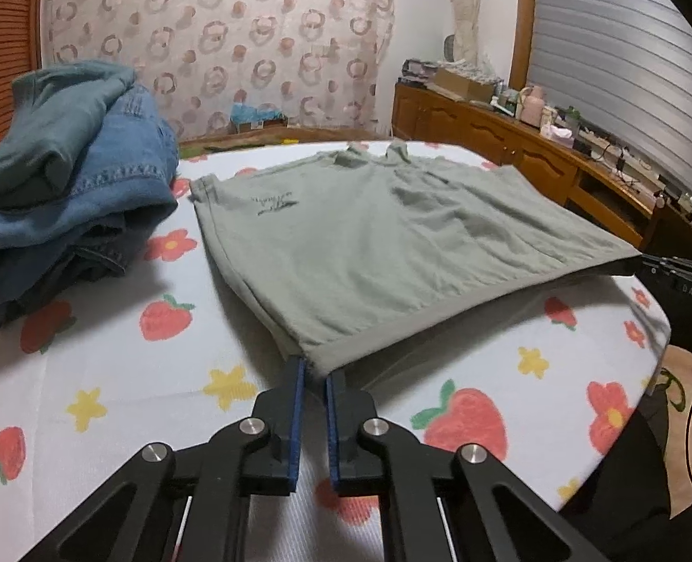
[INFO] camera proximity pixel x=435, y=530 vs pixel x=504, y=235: pixel x=435, y=530
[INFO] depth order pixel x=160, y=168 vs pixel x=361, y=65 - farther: pixel x=361, y=65
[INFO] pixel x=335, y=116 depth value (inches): 78
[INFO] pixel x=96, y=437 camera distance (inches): 4
